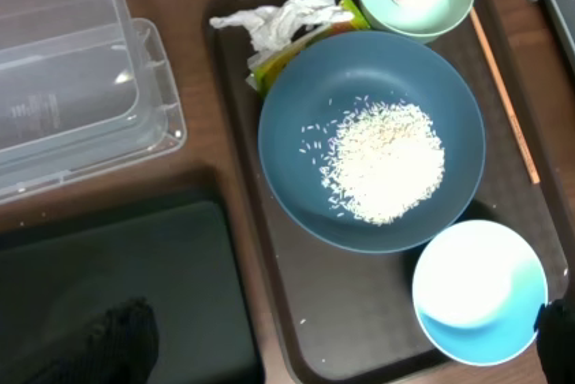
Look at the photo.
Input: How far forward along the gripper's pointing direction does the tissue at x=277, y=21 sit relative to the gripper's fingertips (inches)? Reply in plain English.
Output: Close to 14.1 inches.
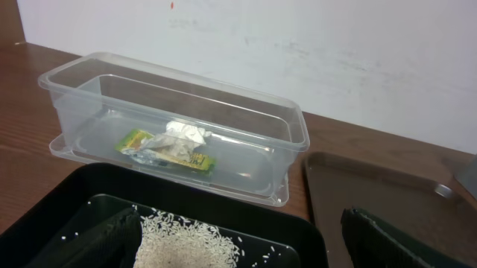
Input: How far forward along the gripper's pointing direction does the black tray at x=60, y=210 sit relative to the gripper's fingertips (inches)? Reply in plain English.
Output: Close to 4.2 inches.
